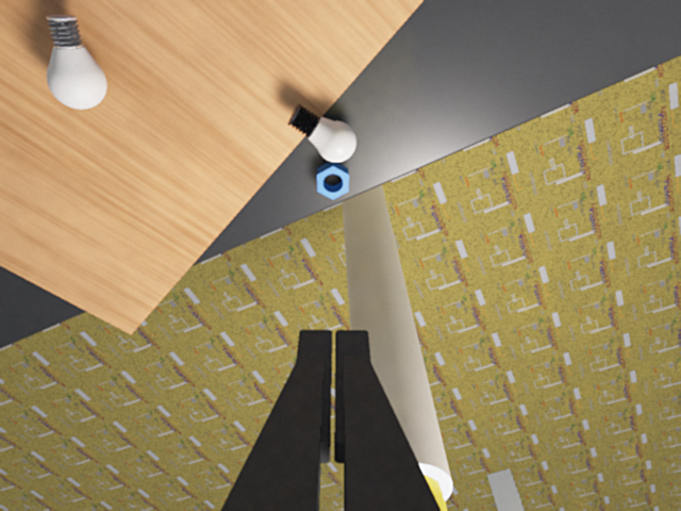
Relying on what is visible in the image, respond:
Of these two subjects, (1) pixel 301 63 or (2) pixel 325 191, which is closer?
(1) pixel 301 63

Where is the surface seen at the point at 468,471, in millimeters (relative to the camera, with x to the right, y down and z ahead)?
(473, 795, 1746)

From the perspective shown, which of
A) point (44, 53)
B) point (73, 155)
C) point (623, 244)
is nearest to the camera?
point (44, 53)

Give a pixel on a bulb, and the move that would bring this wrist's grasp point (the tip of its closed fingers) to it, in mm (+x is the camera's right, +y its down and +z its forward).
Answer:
(325, 134), offset (-7, -90, 135)

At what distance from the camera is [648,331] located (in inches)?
54.49

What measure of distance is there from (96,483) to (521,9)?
2.02 meters

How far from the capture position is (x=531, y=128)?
104.0 centimetres

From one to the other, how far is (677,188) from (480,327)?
59.0 cm

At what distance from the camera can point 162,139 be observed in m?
0.28

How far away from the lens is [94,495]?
1770 millimetres

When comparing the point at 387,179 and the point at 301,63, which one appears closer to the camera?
the point at 301,63

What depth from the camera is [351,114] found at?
0.28 m

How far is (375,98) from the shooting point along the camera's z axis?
273mm

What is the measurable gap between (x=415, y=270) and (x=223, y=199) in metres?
0.98

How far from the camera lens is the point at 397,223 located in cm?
116.2

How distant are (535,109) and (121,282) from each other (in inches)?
11.72

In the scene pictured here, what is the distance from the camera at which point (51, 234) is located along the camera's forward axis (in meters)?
0.32

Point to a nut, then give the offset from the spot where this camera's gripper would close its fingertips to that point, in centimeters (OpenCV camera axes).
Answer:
[334, 188], offset (-0.2, -6.5, 17.0)

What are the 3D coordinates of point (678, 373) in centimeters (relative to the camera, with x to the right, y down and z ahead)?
(106.1, 36.9, 148.5)
